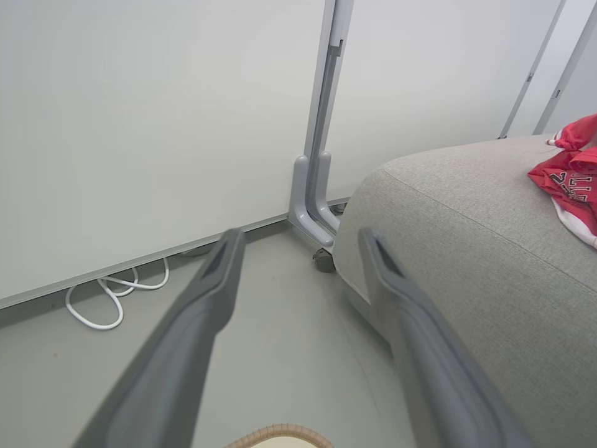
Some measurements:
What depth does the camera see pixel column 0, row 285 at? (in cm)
49.7 cm.
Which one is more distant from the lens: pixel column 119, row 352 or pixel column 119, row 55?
Pixel column 119, row 352.
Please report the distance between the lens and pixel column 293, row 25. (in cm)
56.4 cm.
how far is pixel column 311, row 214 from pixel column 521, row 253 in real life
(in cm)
58.7 cm.
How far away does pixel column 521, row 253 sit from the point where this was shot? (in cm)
34.1 cm.
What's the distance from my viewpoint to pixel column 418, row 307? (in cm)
6.7 cm.
